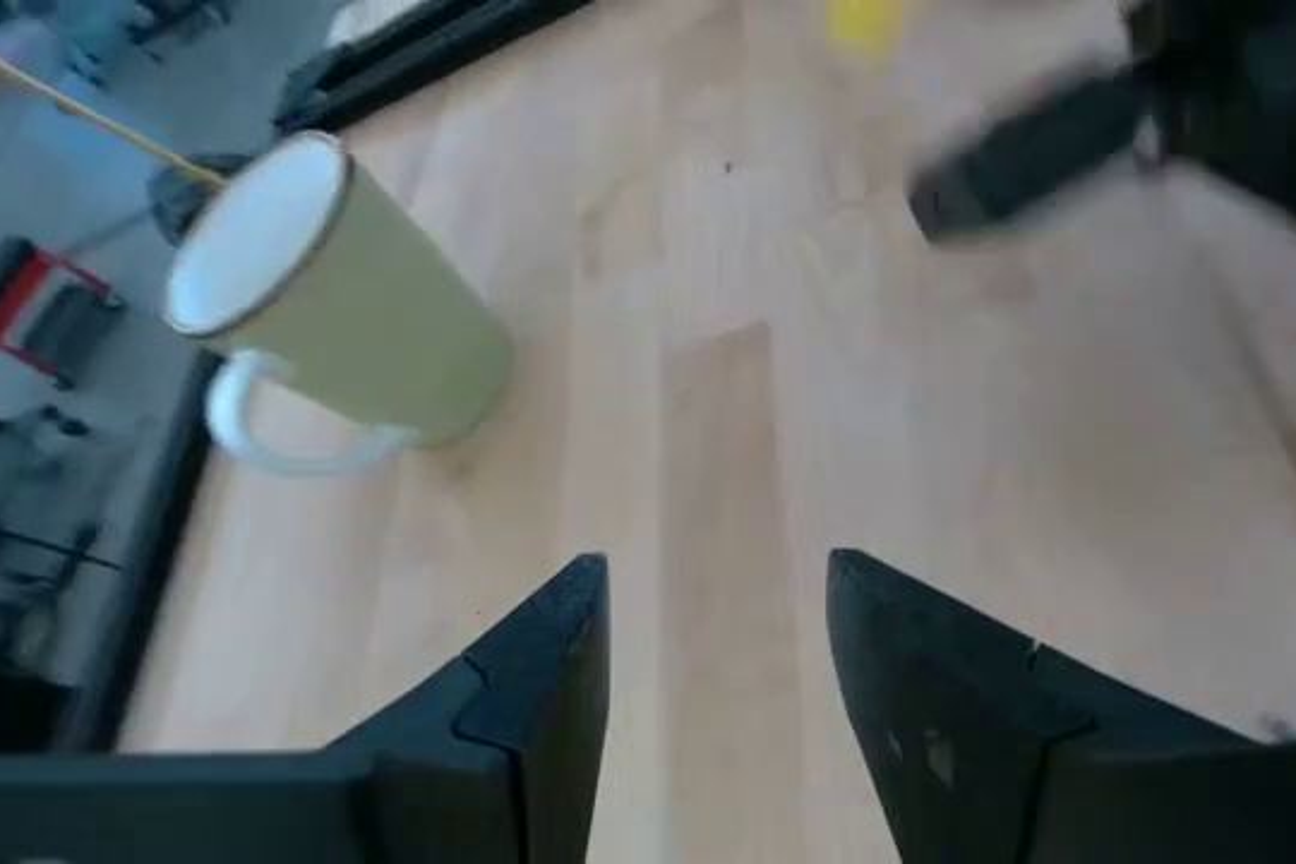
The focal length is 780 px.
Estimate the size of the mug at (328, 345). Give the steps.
Actual span ≈ 13.0 cm
Edges: (209, 204), (414, 446)
Span in the image = √((414 - 209)² + (446 - 204)²) = 317 px
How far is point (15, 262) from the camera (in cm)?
255.6
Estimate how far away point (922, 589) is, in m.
0.091
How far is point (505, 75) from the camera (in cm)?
49.4
